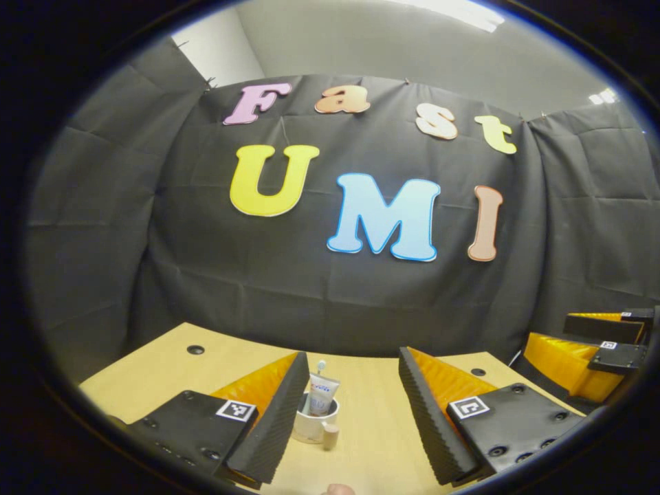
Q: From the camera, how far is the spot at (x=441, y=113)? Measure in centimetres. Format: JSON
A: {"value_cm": 79.3}
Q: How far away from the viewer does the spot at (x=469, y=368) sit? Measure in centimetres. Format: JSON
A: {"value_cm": 55.7}
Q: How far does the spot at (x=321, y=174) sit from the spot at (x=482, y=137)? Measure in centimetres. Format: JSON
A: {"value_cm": 83.0}
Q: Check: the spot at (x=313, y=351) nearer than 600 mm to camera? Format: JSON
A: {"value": false}
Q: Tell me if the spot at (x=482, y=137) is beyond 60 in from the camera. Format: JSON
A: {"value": false}
